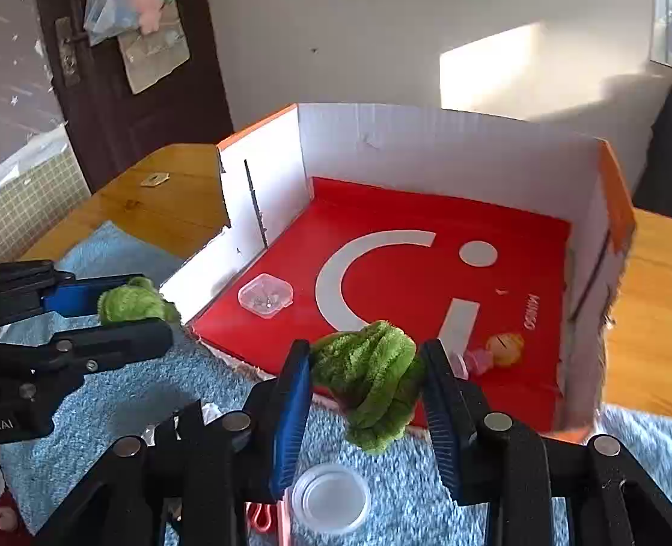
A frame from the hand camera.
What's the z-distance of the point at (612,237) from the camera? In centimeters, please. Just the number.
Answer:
16.1
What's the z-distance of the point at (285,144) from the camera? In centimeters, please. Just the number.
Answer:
33.2
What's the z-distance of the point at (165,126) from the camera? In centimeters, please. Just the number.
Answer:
137.3
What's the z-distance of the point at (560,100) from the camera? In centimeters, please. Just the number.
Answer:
95.7
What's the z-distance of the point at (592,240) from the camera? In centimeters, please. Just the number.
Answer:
21.5
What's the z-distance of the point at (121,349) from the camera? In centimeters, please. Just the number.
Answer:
13.0
